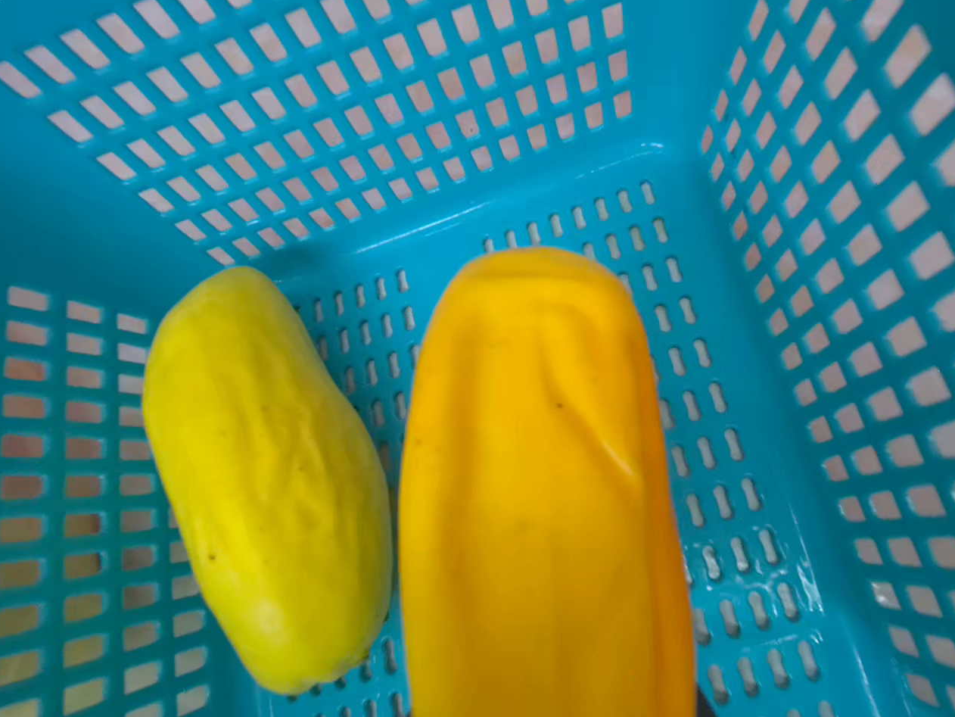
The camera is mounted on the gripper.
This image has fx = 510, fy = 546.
- Looking at this photo, what's the depth of the yellow fruit located at [265, 476] in centimeters? Leave out the unit.
= 13.6
- Give me the range from the camera to the longer orange-yellow fruit located at [530, 492]. Use centimeters. Leave out the unit.
= 6.0
- The yellow fruit located at [265, 476], length end to end in centimeters? Leave out the unit.
= 11.5
- Straight-line distance, the longer orange-yellow fruit located at [530, 492] to the yellow fruit located at [265, 476] in centimeters? Leave out the unit.
= 10.8
